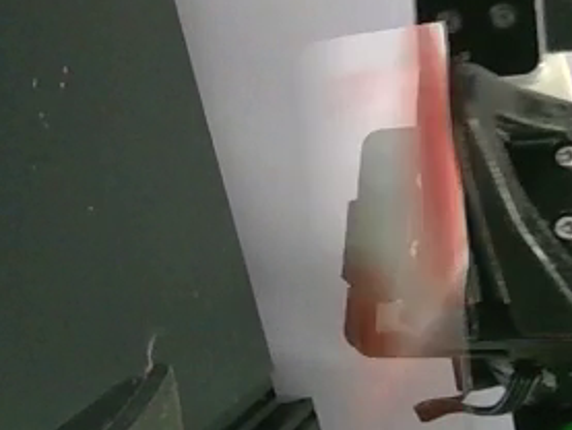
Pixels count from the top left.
Query: Please report the distance between the lens and the spot at pixel (x=238, y=360). Measure in m.
Result: 0.690
Query: Range to the spot at pixel (x=149, y=112)? Measure in m.
Result: 0.652
Query: When you look at this picture and think about how far things are from the camera, which would you say is nearer, the spot at pixel (x=60, y=56) or the spot at pixel (x=36, y=371)?
Result: spot at pixel (x=36, y=371)
Query: Find the distance between the spot at pixel (x=566, y=247) and the camera. Measure in m.
Result: 0.203
Query: From where this photo was taken, how far away is the spot at pixel (x=286, y=120)? Measure in m.
Result: 0.807
Query: At what distance from the camera does the spot at pixel (x=341, y=300) appear? Measure in m.
Result: 0.812
Query: Measure how far the spot at pixel (x=238, y=360) and the spot at pixel (x=60, y=56) are from each other. Measure in m.
Result: 0.285
